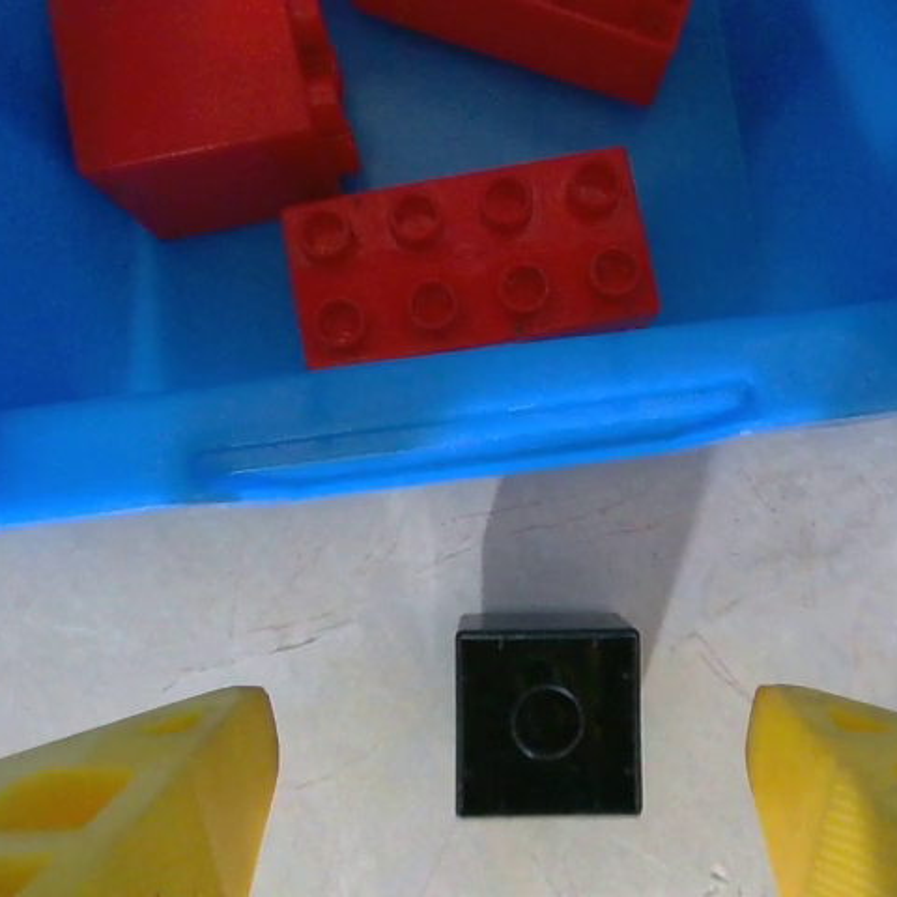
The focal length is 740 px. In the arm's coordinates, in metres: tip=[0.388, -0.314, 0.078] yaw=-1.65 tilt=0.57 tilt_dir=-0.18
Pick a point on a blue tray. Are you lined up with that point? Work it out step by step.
Blue tray: at (481, 423)
Where the gripper would land: (498, 679)
Gap right in the image ≈ -0.003 m
Gap up in the image ≈ 0.039 m
Image right, in the arm's axes = (cos(yaw), sin(yaw)) = (cos(-1.65), sin(-1.65)) = (-0.079, -0.997)
Image up, in the arm's axes = (-sin(yaw), cos(yaw)) = (0.997, -0.079)
Move = gap right * image right + gap up * image up = -0.003 * (-0.079, -0.997) + 0.039 * (0.997, -0.079) = (0.039, 0.000) m
Goal = tip + move = (0.388, -0.314) + (0.039, 0.000) = (0.427, -0.314) m
Length of the move = sqrt(0.039^2 + 0.000^2) = 0.039 m
Lined up (within 0.02 m)? 0.039 >= 0.02, so no
